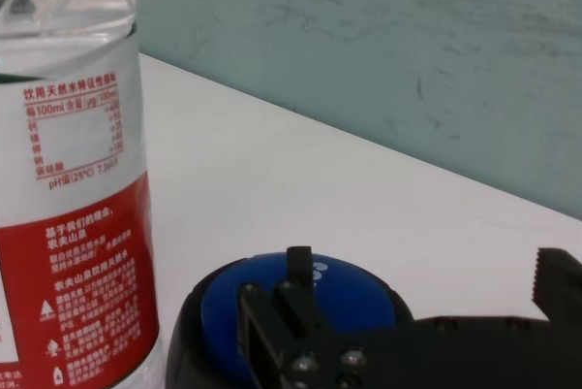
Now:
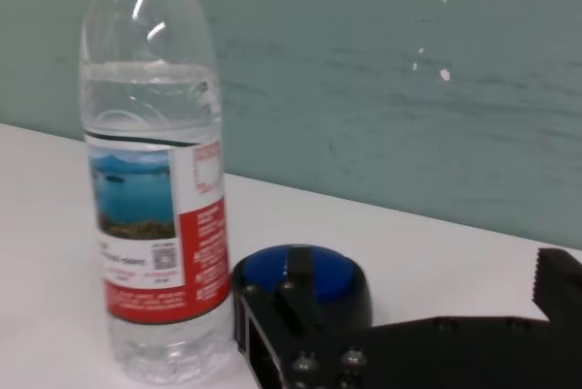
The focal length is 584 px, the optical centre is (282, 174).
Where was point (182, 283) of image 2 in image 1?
[14, 358]
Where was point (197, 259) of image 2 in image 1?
[48, 314]
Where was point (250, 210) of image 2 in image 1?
[292, 166]
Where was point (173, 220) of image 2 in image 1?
out of view
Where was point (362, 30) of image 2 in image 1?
out of view
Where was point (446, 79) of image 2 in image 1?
out of view
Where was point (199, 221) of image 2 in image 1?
[52, 242]
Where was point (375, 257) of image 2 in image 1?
[455, 274]
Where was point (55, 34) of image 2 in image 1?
out of view
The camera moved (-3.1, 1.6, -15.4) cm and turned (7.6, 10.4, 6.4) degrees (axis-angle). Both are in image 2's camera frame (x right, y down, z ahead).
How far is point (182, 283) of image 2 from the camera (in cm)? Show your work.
In image 1: (14, 358)
Lens distortion: small
Without the rotation = (14, 358) rotated by (-7.6, -10.4, -6.4) degrees = (-118, 515)
Shift in x = -118 - 182 = -300 px
Pixels from centre = -118 - 282 = -400 px
Depth = (focal length * move right - pixels from centre * move ahead) / shift = (584 * (-3.1) - (-400) * (-15.4)) / (-300) = (-1810.4 - 6160) / (-300) = -7970.4 / (-300) = 26.6 cm
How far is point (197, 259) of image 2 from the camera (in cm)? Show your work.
In image 1: (48, 314)
Lens distortion: small
Without the rotation = (48, 314) rotated by (-7.6, -10.4, -6.4) degrees = (-76, 454)
Shift in x = -76 - 197 = -273 px
Pixels from centre = -76 - 282 = -358 px
Depth = (focal length * move right - pixels from centre * move ahead) / shift = (584 * (-3.1) - (-358) * (-15.4)) / (-273) = (-1810.4 - 5513.2) / (-273) = -7323.6 / (-273) = 26.8 cm
